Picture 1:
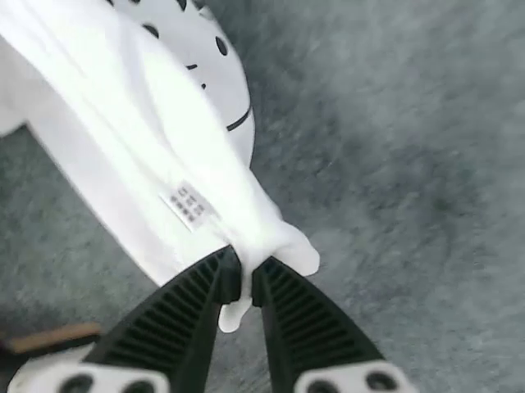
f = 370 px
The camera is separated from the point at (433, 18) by 234mm.
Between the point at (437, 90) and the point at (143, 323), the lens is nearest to the point at (143, 323).
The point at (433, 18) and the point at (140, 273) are 257mm apart.
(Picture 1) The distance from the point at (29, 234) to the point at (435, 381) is 334mm.
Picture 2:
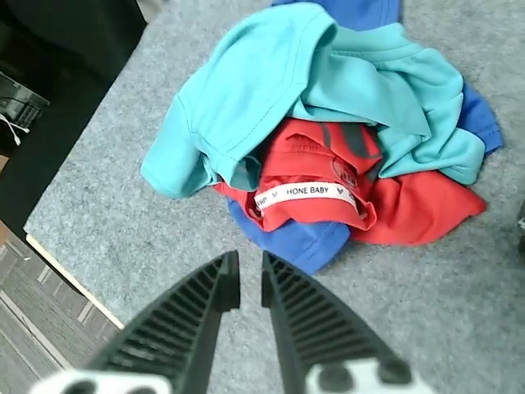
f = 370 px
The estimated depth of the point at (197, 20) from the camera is 416mm.
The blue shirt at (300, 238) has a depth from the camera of 262mm.
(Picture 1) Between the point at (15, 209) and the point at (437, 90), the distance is 287mm.
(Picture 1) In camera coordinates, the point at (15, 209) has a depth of 239mm.
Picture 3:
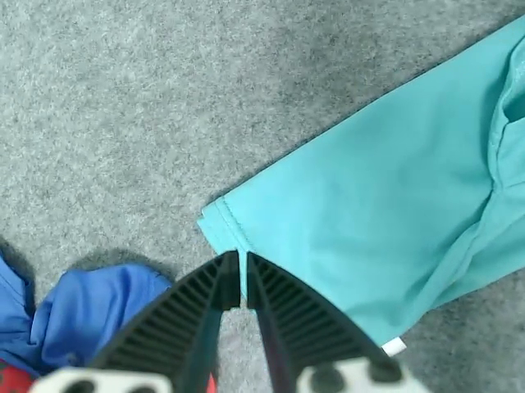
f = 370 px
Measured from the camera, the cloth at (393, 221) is 250mm away.
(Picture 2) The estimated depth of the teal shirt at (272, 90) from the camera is 227mm.
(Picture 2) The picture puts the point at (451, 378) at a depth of 259mm.
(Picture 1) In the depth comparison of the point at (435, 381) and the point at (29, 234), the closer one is the point at (29, 234).
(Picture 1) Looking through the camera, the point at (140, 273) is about 260mm away.
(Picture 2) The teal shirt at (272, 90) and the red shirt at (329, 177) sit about 65mm from each other.
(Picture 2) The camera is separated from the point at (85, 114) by 832mm.
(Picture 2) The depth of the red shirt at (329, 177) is 236mm.
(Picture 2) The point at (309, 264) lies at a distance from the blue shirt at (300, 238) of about 19mm.
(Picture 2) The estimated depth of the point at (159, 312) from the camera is 98mm.
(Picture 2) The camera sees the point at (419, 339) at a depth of 271mm.
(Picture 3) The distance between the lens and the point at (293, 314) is 97mm.
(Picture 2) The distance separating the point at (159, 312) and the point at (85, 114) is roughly 848mm.
